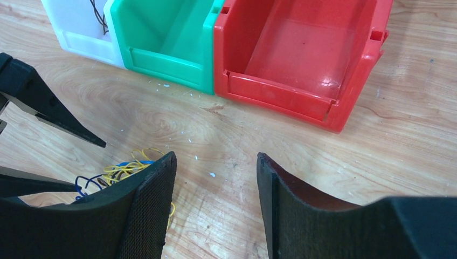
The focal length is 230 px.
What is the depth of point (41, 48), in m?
0.380
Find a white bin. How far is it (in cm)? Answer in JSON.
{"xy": [78, 29], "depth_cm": 31.5}
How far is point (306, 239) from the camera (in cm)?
6.0
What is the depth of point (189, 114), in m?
0.266
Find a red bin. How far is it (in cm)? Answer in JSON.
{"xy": [299, 52], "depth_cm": 24.4}
